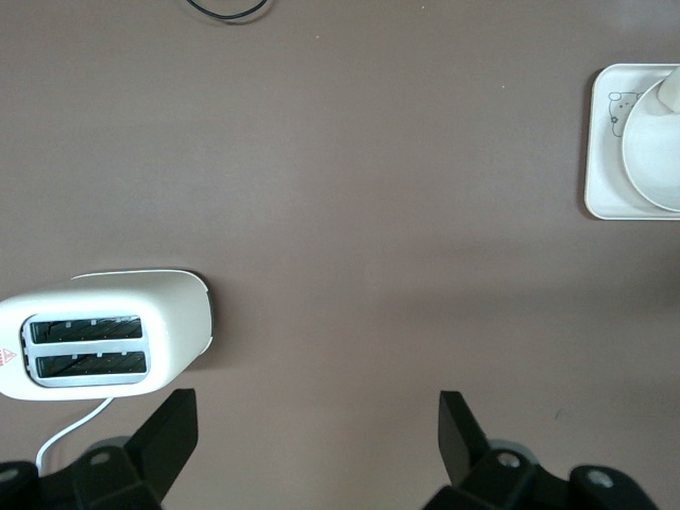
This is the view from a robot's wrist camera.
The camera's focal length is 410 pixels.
> From the camera, how far is the cream toaster at [106, 335]?
49.5 cm
> I'm trying to figure out how much farther back the point at [96, 256] is than the point at [615, 485]. Any idea?
52.5 cm
> What is the true 3D distance from the cream toaster at [106, 335] to the point at [276, 447]?
31.8 cm
> How far apart, point to point, are the point at [119, 253] and the point at [95, 45]?
30.0 cm
> Find the depth of the point at [119, 253].
61.7 cm
> At what distance from the camera does the point at [95, 45] appear?
58.5 cm
> How much distance separates the camera from the point at [276, 447]?
65.3 cm
> How far from the camera would you say the point at [130, 29] is?
58.3 cm
